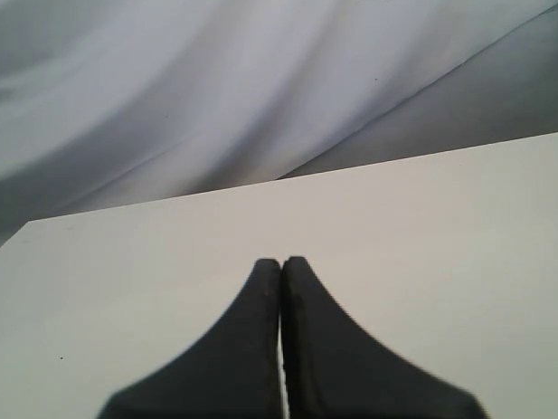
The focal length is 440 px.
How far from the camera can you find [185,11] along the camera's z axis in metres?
0.843

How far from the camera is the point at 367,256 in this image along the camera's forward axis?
48.5 cm

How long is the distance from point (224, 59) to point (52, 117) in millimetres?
366

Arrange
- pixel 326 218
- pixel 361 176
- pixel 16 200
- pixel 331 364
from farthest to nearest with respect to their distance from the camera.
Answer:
pixel 16 200 → pixel 361 176 → pixel 326 218 → pixel 331 364

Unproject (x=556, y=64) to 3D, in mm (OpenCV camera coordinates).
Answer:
(569, -297, 911)

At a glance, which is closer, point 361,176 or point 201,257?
point 201,257

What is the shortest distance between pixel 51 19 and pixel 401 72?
691 mm

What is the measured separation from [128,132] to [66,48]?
0.641 feet

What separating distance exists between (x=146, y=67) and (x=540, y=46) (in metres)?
0.793

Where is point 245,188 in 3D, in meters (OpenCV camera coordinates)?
(-0.054, -0.034, 0.714)

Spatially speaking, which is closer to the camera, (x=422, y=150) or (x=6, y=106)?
(x=6, y=106)

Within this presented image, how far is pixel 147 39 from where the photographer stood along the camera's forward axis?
0.862m

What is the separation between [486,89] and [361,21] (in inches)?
12.04

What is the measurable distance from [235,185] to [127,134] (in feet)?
0.841

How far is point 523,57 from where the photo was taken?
0.905 metres

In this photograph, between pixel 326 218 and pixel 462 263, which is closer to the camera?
pixel 462 263

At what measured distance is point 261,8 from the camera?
0.844 metres

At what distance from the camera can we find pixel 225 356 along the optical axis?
0.232 feet

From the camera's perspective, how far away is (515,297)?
1.281ft

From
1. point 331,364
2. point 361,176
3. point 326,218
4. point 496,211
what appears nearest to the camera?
point 331,364

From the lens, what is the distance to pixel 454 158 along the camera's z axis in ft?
2.152

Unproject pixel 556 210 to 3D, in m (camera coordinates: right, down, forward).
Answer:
(0.302, 0.001, 0.491)

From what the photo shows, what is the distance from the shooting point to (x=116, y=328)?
1.538ft
